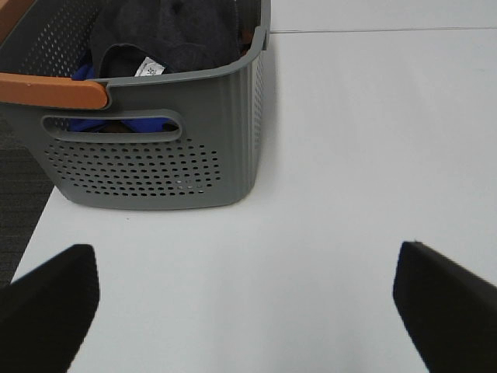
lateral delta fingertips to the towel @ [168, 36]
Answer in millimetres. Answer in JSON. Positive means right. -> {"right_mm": -97}
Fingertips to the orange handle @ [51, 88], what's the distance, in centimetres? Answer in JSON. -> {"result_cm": 25}
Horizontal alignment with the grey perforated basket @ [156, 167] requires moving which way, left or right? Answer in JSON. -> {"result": "left"}
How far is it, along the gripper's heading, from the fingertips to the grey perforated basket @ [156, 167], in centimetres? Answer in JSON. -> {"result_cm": 25}
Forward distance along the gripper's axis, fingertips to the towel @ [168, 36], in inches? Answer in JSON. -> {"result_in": 17}
